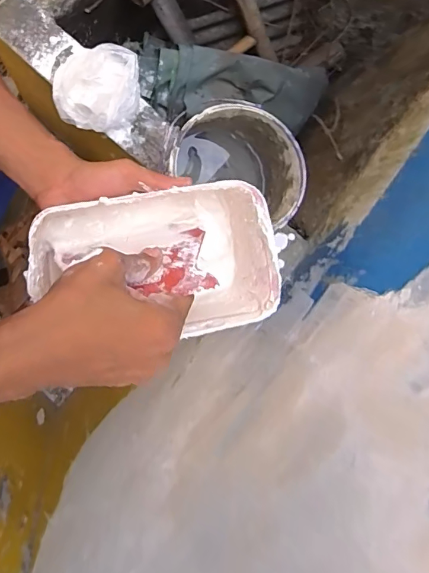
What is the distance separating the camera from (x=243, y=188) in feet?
1.170

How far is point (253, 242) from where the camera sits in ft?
1.268

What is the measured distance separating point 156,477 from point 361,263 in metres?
0.432

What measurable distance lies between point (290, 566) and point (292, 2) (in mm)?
1341

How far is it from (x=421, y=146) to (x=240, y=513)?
1.959 ft

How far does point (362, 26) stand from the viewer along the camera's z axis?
4.327 feet

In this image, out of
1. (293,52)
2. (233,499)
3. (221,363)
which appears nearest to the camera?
(233,499)

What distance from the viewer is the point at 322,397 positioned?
0.582 m

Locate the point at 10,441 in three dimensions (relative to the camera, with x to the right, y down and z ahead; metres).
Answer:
(-0.489, 0.339, 1.101)

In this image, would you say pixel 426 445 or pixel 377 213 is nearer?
pixel 426 445

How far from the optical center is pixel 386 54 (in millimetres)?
1373

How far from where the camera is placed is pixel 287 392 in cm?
63.5

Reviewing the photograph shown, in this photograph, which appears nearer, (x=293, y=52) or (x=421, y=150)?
(x=421, y=150)

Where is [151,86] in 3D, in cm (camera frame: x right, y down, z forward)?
(-15.0, -50.2, 99.6)

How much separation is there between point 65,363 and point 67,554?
0.694 m

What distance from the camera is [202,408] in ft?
2.522

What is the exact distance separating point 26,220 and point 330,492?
1194mm

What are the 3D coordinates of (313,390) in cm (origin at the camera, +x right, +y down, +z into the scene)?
(9.6, 9.5, 59.9)

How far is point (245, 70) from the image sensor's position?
3.306 ft

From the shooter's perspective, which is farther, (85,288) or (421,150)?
(421,150)

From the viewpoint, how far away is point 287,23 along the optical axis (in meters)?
1.313

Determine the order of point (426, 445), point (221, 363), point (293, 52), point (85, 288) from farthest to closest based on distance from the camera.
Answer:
point (293, 52)
point (221, 363)
point (426, 445)
point (85, 288)

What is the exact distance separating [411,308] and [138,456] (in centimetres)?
52.2
